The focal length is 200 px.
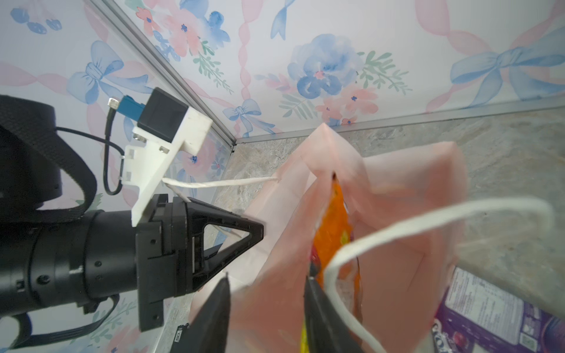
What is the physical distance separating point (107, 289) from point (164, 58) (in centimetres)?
58.4

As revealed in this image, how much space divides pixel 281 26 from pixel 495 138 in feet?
1.417

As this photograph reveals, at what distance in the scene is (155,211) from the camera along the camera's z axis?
5.76 inches

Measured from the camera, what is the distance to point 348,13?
34.4 cm

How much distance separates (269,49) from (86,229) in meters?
0.444

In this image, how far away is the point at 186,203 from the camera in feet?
0.543

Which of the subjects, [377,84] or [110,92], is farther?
[110,92]

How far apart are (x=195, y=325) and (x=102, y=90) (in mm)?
578

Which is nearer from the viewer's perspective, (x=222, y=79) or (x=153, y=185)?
(x=153, y=185)

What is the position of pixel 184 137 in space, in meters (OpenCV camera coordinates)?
(-0.062, -0.028, 0.149)

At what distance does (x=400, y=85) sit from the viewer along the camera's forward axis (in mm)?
414

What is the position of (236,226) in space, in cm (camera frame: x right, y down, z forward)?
(-2.9, 4.4, 18.5)

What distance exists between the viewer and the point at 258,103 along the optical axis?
0.582 metres

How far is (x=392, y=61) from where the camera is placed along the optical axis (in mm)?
383

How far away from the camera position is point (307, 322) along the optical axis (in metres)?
0.084

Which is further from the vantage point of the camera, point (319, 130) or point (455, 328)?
point (455, 328)

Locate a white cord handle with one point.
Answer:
(428, 214)

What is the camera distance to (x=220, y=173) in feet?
2.460
